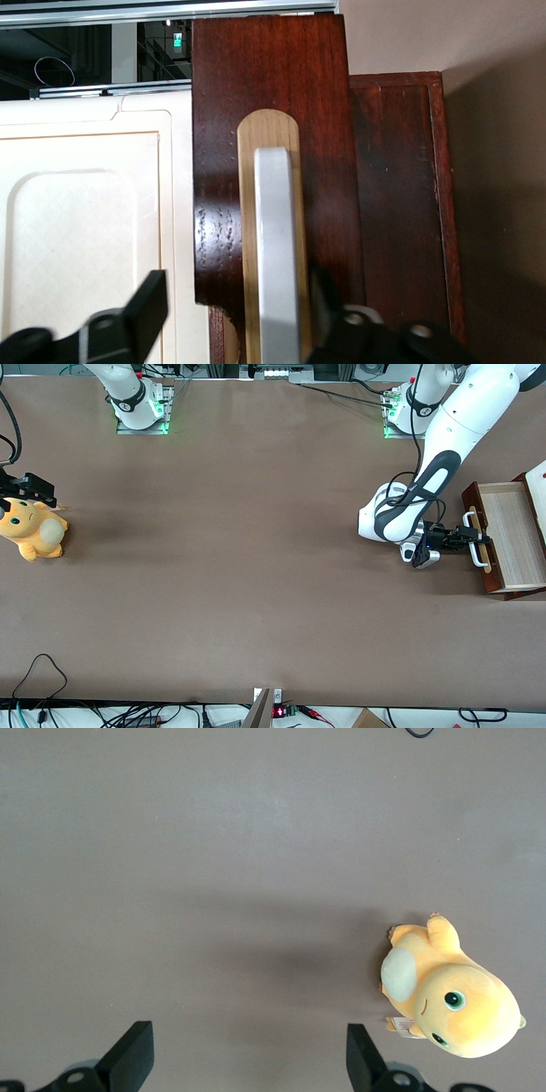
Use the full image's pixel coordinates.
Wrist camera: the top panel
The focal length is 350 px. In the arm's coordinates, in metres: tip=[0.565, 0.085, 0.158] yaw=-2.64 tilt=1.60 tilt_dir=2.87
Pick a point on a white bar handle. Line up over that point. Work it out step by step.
White bar handle: at (276, 230)
Going straight down, the gripper lands at: (235, 265)
Error right in the picture ≈ -0.043 m, ignoring height (the point only appears right of the landing spot because of the viewpoint)
Error up in the picture ≈ 0.001 m
Picture right, in the arm's axes = (cos(yaw), sin(yaw)) = (cos(-2.64), sin(-2.64)) = (-0.877, -0.481)
Picture up, in the arm's axes = (-sin(yaw), cos(yaw)) = (0.481, -0.877)
Move = error right · picture right + error up · picture up = -0.043 · (-0.877, -0.481) + 0.001 · (0.481, -0.877) = (0.038, 0.020) m
New position = tip + move = (0.565, 0.085) + (0.038, 0.020) = (0.603, 0.105) m
Length of the move = √(0.038² + 0.020²) = 0.043 m
Lined up to begin with (within 0.02 m)? 0.043 ≥ 0.02, so no
